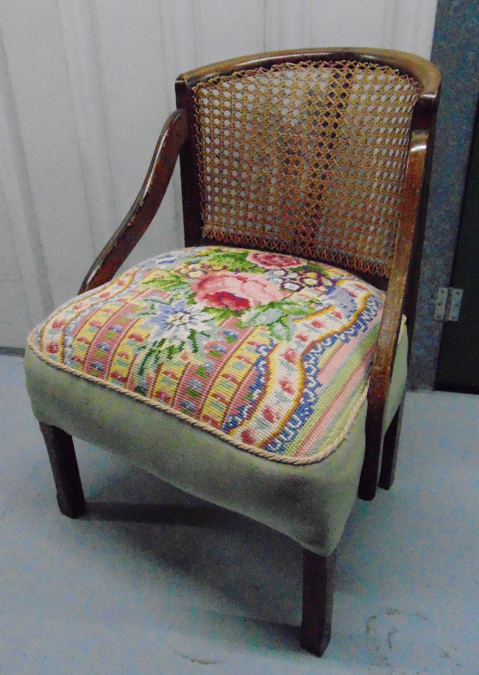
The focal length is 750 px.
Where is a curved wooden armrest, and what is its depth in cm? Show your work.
Pixel: (391, 313)
Opposite edges: (364, 497), (421, 130)
Apparent span = √((421 - 364)² + (497 - 130)²) = 371 px
Physical span ≈ 51.1 cm
Depth = focal length × physical span / apparent span = 750 × 51.1 / 371 = 103.3 cm
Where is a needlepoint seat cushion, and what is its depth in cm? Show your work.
Pixel: (228, 346)
Opposite edges: (44, 322), (370, 365)
Apparent span = √((370 - 44)² + (365 - 322)²) = 329 px
Physical span ≈ 45.6 cm
Depth = focal length × physical span / apparent span = 750 × 45.6 / 329 = 104.0 cm
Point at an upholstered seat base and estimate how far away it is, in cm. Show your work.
Pixel: (211, 455)
Opposite edges: (33, 401), (354, 493)
Apparent span = √((354 - 33)² + (493 - 401)²) = 334 px
Physical span ≈ 44.1 cm
Depth = focal length × physical span / apparent span = 750 × 44.1 / 334 = 99.0 cm
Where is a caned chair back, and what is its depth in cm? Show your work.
Pixel: (304, 153)
Opposite edges: (178, 103), (403, 179)
Apparent span = √((403 - 178)² + (179 - 103)²) = 237 px
Physical span ≈ 41.2 cm
Depth = focal length × physical span / apparent span = 750 × 41.2 / 237 = 130.4 cm
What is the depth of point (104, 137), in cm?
156.9
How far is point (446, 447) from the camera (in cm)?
149.7
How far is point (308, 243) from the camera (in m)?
1.354
